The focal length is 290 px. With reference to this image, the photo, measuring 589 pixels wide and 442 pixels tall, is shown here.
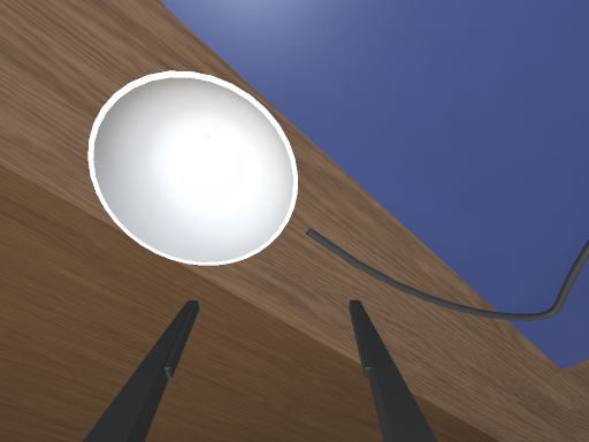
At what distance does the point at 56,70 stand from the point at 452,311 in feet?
1.240

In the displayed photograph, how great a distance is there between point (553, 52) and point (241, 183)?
22.1cm

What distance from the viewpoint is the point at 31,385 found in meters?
1.515

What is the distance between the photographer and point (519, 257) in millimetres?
262

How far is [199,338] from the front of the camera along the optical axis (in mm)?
1406

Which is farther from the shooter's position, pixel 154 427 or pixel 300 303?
pixel 154 427

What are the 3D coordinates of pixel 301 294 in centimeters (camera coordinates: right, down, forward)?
(0.7, 6.9, 27.5)

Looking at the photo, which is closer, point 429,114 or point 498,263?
point 429,114

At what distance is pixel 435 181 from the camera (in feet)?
0.729

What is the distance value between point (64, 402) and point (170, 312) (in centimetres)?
96.0

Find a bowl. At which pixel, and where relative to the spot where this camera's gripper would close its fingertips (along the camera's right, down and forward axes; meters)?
(192,168), offset (-0.063, -0.077, 0.071)

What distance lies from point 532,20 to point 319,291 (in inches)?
9.63

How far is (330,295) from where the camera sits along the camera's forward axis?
10.93 inches

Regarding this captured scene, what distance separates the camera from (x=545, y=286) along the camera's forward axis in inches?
11.05

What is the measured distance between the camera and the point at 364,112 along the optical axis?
196 mm

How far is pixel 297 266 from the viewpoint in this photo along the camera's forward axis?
259 mm

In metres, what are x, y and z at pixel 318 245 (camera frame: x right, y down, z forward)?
(0.020, 0.021, 0.250)

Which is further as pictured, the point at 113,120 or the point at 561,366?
the point at 561,366
